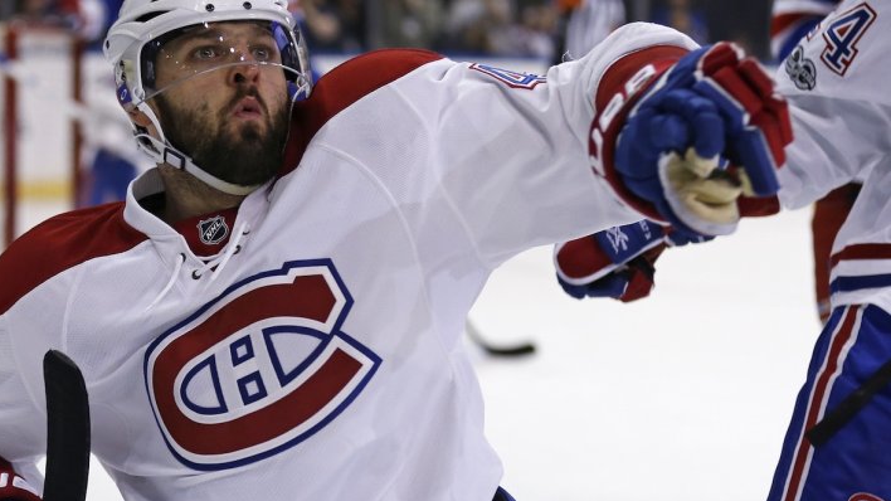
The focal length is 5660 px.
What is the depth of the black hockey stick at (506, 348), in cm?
1248.3
